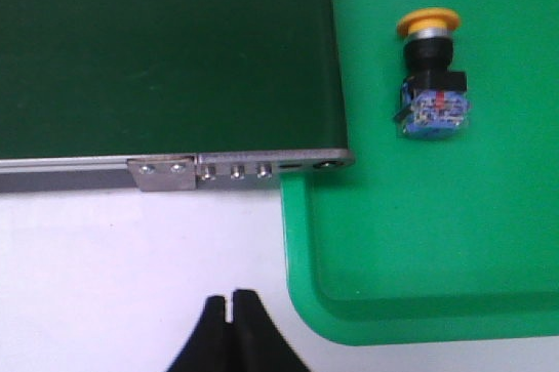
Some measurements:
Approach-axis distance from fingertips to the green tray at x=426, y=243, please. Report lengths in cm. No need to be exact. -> 19 cm
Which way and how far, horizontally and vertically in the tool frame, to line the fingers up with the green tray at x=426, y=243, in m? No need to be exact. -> right 0.12 m and down 0.07 m
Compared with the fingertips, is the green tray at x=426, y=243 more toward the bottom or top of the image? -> top
